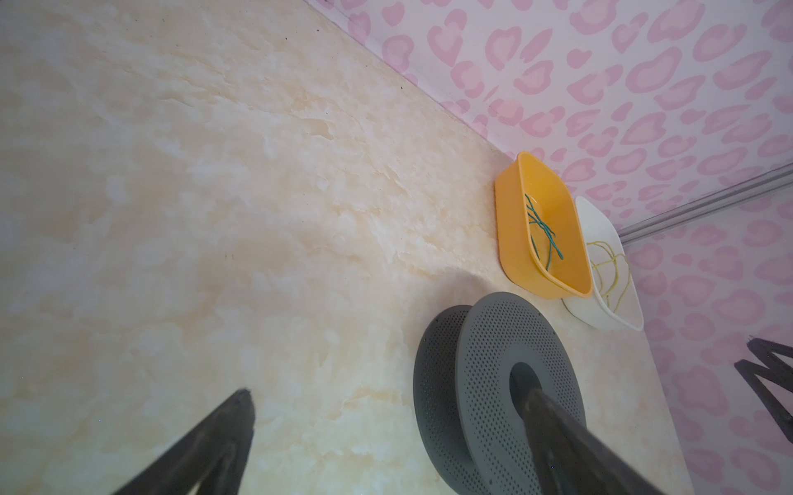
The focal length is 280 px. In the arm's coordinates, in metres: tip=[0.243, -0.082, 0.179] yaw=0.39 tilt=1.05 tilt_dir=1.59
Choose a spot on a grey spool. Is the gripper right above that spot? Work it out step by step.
Grey spool: at (510, 351)
Where the gripper would land: (270, 405)
Error right in the image ≈ 0.220 m
Error up in the image ≈ 0.044 m
Image right, in the arm's axes = (cos(yaw), sin(yaw)) = (cos(0.39), sin(0.39)) = (0.925, 0.380)
Image up, in the arm's axes = (-sin(yaw), cos(yaw)) = (-0.380, 0.925)
Move = error right · image right + error up · image up = 0.220 · (0.925, 0.380) + 0.044 · (-0.380, 0.925) = (0.187, 0.124) m
New position = tip + move = (0.243, -0.082) + (0.187, 0.124) = (0.430, 0.042) m
Length of the move = √(0.187² + 0.124²) = 0.224 m
Lined up (within 0.02 m)? 0.224 ≥ 0.02, so no
